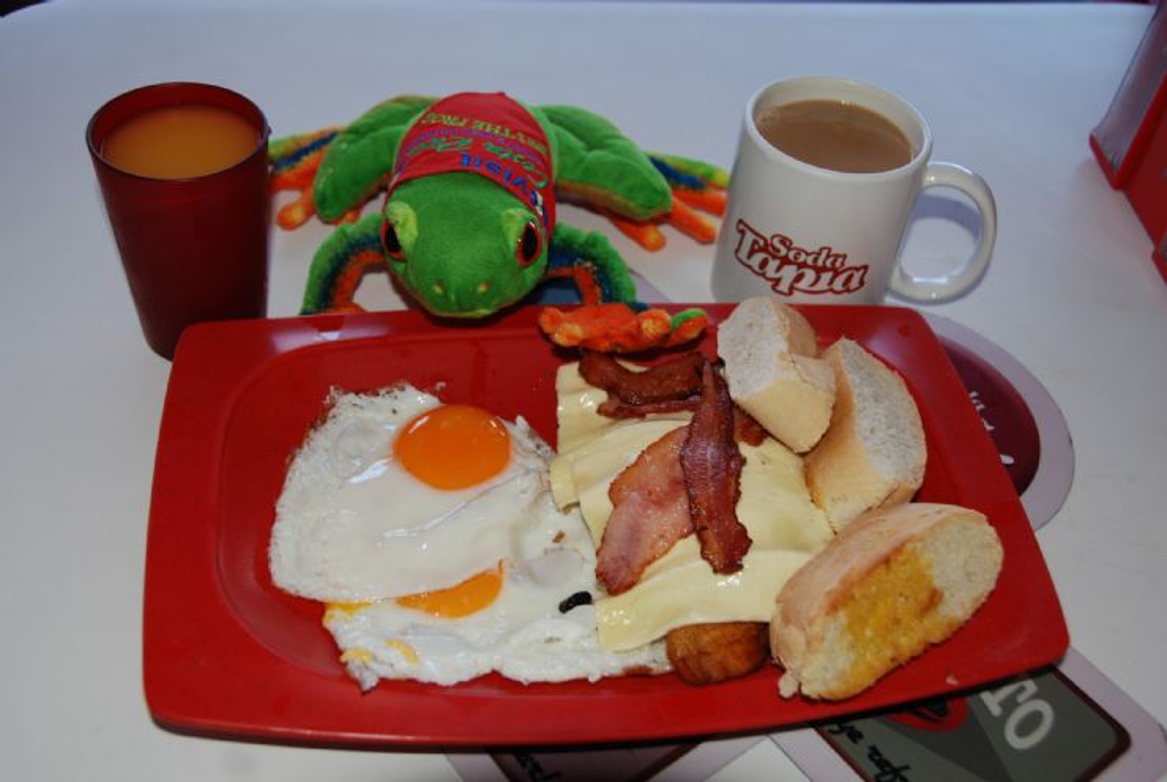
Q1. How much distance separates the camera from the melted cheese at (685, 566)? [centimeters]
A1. ~58.0 centimeters.

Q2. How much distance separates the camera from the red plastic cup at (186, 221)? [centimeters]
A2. ~62.4 centimeters.

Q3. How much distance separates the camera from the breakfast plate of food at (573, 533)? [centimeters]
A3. ~62.3 centimeters.

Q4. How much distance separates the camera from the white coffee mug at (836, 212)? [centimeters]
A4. ~65.5 centimeters.

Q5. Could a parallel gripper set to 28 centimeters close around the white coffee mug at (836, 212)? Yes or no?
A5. Yes.

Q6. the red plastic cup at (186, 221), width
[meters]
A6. ~0.063 meters.

